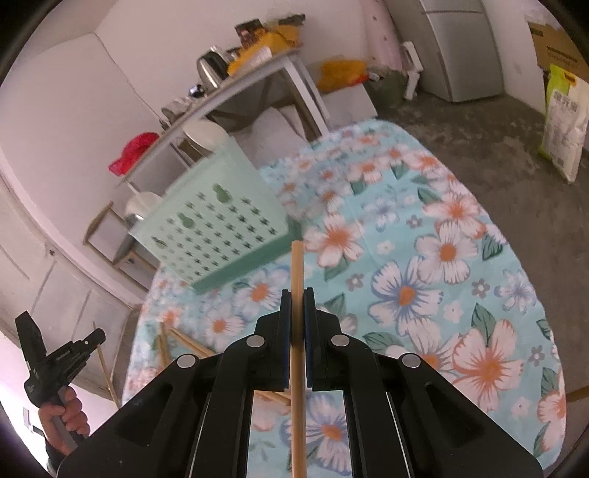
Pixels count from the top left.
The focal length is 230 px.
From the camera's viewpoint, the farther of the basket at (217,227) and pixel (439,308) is the basket at (217,227).
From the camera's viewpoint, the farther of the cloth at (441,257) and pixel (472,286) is the cloth at (441,257).
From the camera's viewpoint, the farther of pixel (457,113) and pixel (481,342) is pixel (457,113).
